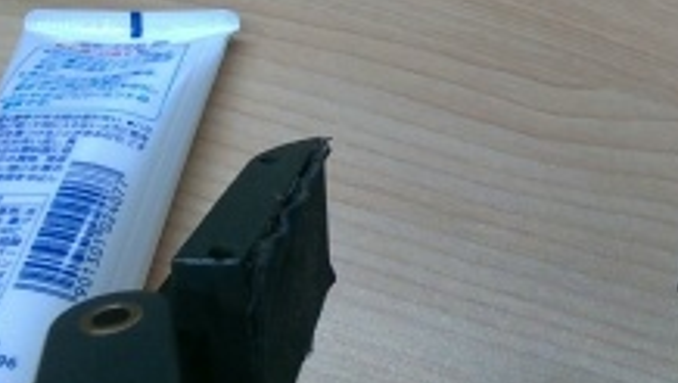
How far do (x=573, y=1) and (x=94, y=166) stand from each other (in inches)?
5.58

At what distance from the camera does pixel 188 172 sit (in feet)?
0.606

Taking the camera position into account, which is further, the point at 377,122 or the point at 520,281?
the point at 377,122

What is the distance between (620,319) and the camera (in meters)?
0.150

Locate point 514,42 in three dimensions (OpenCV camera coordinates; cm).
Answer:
(5.2, -4.4, 19.3)

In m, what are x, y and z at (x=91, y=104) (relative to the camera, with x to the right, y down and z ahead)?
(-0.057, -0.021, 0.171)

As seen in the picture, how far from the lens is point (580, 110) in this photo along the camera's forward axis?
17.9cm

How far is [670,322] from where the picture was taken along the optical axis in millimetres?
147

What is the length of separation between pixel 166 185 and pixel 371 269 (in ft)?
0.172

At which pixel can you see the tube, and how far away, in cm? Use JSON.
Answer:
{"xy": [57, 191], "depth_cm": 15.2}

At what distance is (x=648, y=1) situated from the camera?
19.5cm

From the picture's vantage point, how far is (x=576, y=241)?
16.0 cm

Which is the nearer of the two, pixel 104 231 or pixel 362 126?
pixel 104 231

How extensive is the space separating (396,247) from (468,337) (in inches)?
1.10

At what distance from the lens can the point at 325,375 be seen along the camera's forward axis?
0.154m

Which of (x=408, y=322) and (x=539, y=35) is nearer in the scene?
(x=408, y=322)

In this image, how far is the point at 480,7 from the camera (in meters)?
0.201

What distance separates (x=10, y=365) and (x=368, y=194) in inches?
3.28
